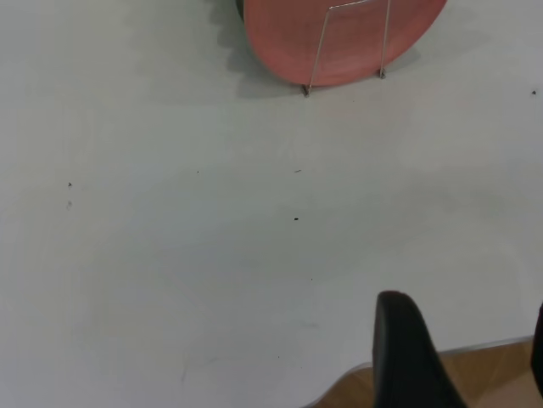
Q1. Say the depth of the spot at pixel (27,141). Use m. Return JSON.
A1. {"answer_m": 0.504}

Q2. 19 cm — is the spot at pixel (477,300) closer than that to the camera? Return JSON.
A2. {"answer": false}

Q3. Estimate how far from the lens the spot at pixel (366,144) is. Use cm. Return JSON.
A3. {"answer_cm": 50.9}

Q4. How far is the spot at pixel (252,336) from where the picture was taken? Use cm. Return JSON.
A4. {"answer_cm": 42.2}

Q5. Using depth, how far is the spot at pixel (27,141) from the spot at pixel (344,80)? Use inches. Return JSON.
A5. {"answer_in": 12.5}

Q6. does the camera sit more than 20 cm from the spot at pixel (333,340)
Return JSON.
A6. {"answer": true}

